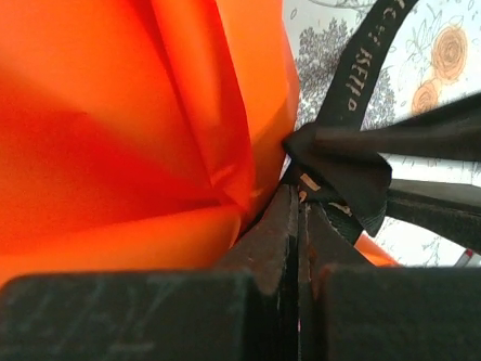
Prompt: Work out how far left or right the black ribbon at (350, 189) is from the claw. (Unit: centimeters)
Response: About 1.7 cm right, I think.

